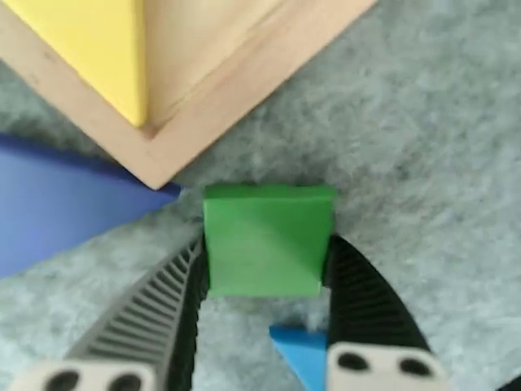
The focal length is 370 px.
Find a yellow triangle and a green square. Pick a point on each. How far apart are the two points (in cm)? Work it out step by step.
Yellow triangle: pixel (96, 34), depth ~ 7.7 cm
Green square: pixel (266, 232), depth ~ 10.7 cm
Offset in the image plane ~ 5.7 cm
Depth offset = 10.7 - 7.7 = 3.0 cm
Total distance = sqrt(offset in the image plane**2 + depth offset**2) = sqrt(5.7**2 + 3.0**2) = 6.4 cm
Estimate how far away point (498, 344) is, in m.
0.151
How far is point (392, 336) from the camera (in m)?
0.081
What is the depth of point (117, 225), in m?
0.100
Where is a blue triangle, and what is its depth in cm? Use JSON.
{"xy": [303, 349], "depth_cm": 13.2}
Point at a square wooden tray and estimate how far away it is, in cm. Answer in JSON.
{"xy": [220, 54], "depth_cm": 8.7}
